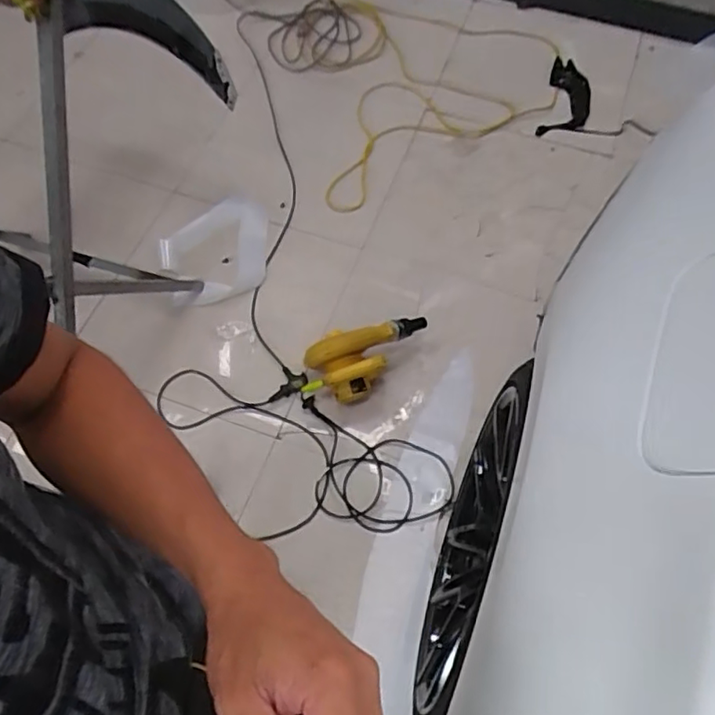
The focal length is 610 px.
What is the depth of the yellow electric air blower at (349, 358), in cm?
149.9
